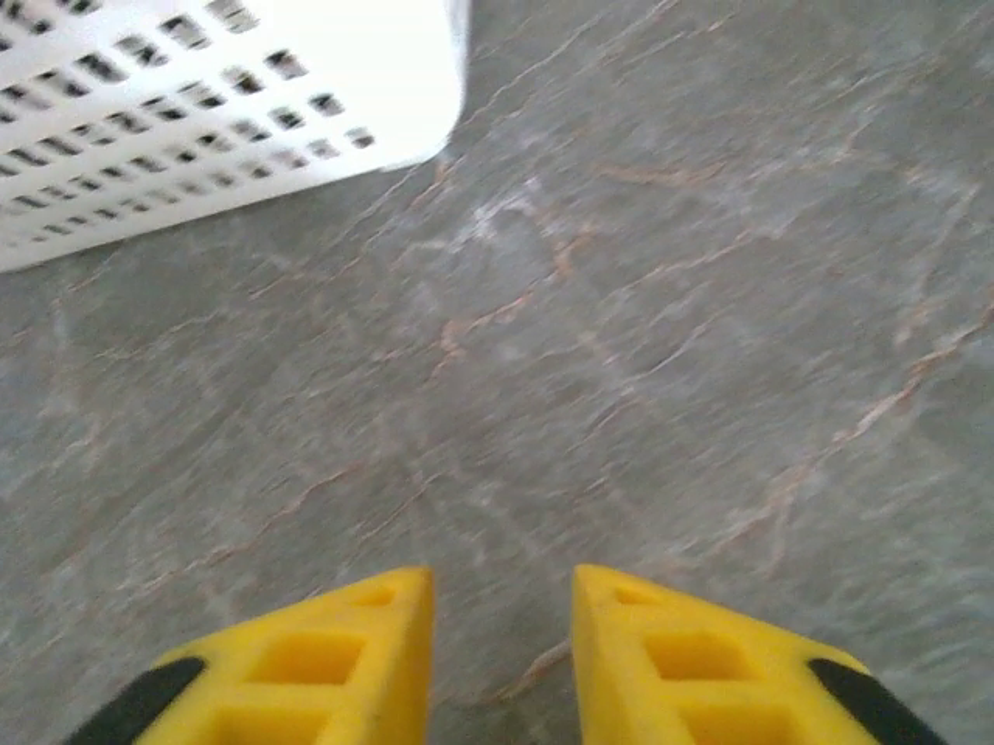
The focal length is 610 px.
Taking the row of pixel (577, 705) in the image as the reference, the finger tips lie above it.
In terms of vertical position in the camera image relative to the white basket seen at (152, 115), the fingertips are further down.
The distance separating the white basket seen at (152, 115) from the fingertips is 121 mm.
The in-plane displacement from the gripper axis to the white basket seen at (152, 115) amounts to 75 mm left and 65 mm up.
